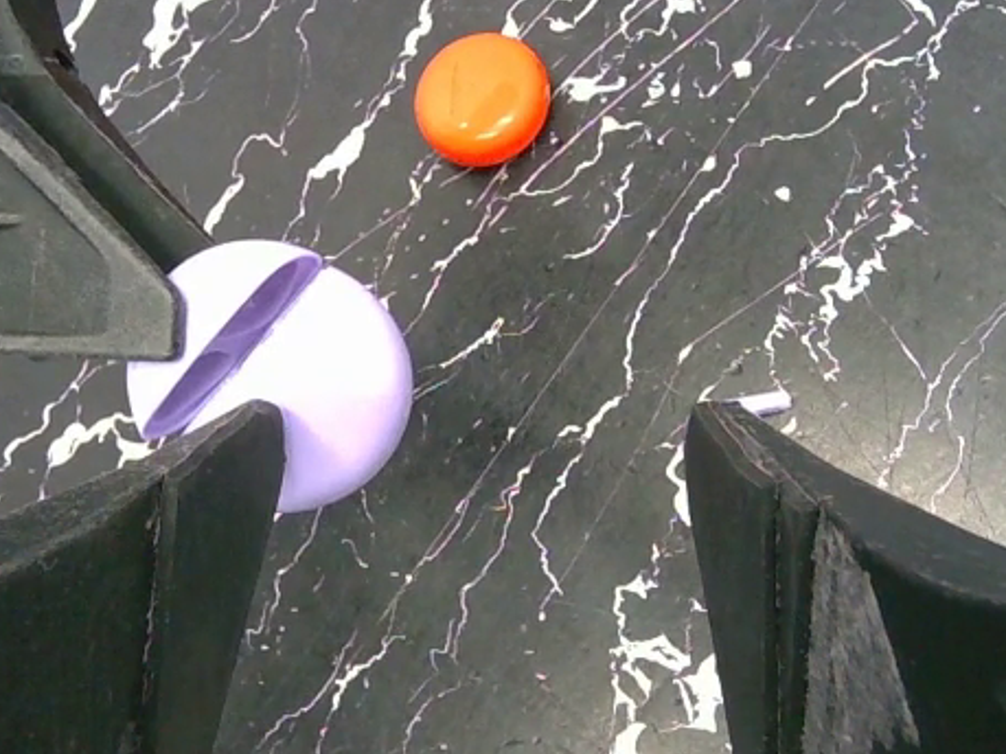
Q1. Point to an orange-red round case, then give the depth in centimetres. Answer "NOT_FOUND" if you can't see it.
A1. (481, 99), 30 centimetres

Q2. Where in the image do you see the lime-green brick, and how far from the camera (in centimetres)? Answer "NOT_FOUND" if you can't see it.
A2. NOT_FOUND

